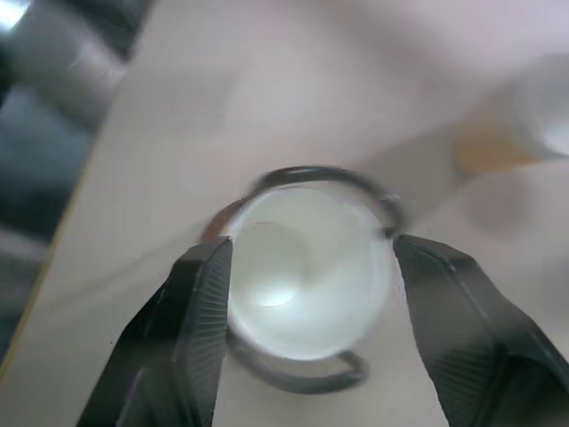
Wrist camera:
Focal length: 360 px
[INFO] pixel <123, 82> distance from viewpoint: 240 millimeters.
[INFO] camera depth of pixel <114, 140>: 235 millimeters.
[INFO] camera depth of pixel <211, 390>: 74 millimeters.
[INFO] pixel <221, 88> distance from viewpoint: 256 millimeters.
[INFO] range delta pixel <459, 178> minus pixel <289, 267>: 65 millimeters.
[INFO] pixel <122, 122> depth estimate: 237 millimeters.
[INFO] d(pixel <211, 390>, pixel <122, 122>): 213 millimeters.
